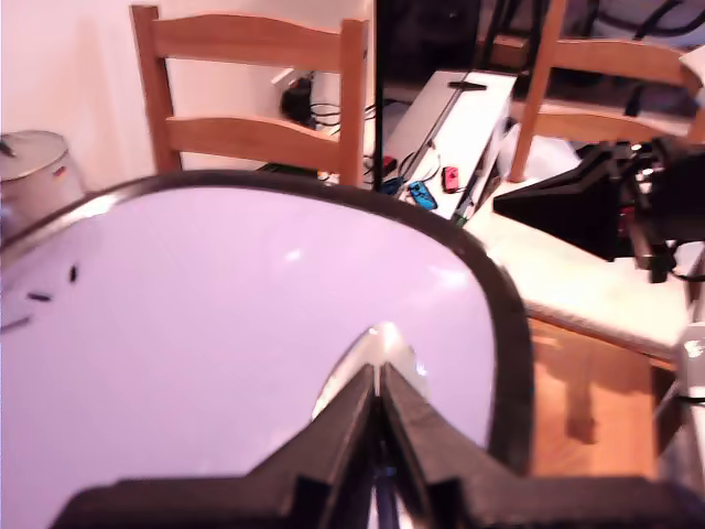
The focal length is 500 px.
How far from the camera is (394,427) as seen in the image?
101mm

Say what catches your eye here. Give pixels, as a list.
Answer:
- wooden chair (256, 93)
- metal button (375, 357)

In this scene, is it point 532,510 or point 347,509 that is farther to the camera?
point 347,509

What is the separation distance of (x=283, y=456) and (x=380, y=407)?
3.6 cm

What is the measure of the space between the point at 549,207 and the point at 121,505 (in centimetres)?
34.4

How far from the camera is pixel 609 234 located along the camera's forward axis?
1.086 ft

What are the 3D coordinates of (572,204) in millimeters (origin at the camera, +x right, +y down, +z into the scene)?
(147, -40, 342)

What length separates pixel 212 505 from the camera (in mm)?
55

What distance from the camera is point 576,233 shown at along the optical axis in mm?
343

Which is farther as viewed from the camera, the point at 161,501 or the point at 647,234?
the point at 647,234

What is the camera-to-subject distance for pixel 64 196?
39.8 cm

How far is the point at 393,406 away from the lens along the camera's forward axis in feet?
0.345

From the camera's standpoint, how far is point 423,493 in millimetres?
77

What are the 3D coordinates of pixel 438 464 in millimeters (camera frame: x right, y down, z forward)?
(13, 33, 82)

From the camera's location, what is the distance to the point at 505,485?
0.184 feet

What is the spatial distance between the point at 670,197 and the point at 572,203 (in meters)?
0.057

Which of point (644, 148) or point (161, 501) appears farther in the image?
point (644, 148)
